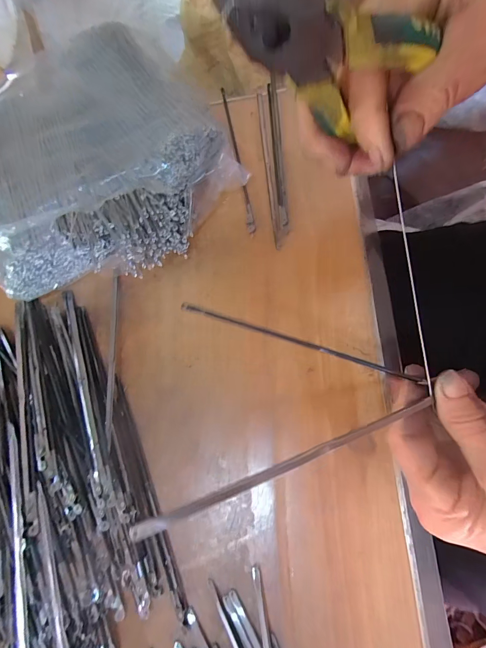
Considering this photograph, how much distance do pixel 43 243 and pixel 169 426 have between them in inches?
6.94

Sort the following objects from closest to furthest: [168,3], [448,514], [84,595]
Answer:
[448,514], [84,595], [168,3]

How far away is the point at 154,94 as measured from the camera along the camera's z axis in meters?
0.260

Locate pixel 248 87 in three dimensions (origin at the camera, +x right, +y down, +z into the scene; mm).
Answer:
(6, -253, 339)

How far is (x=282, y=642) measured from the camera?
0.217 m

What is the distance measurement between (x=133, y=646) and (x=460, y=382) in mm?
285

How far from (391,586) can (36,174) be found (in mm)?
410

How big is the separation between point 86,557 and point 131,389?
0.391 feet

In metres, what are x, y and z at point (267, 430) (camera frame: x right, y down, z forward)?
(0.018, 0.083, 0.249)

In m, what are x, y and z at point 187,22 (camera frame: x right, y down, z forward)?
(-0.059, -0.315, 0.328)

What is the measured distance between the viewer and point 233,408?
253 mm

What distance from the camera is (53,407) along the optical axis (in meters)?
0.254

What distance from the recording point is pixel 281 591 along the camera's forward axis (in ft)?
0.729

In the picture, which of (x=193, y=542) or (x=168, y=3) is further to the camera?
(x=168, y=3)

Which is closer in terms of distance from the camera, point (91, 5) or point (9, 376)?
point (9, 376)

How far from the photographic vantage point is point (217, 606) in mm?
224

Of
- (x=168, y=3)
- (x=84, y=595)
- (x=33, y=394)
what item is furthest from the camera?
(x=168, y=3)

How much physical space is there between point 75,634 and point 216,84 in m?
0.516

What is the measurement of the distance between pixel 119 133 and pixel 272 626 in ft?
1.281

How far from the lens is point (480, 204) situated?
0.436m

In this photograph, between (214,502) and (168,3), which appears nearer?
(214,502)

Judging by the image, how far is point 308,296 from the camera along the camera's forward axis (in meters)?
0.272

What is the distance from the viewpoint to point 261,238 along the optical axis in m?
0.284
